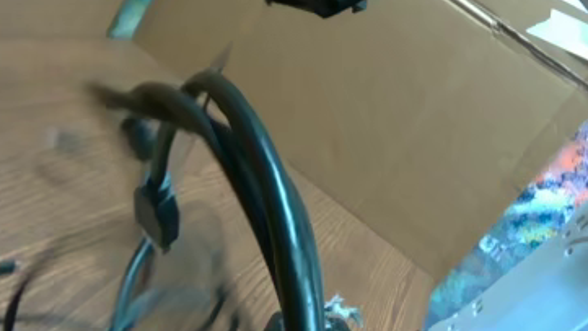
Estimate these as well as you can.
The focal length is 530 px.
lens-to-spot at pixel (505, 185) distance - 93.0cm
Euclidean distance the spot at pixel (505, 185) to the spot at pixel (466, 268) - 17.9cm
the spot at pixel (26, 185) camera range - 61.2cm
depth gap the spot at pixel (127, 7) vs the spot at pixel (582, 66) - 24.7cm
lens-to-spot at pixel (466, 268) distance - 99.5cm
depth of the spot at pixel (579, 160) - 88.3cm
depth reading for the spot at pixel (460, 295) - 101.0cm
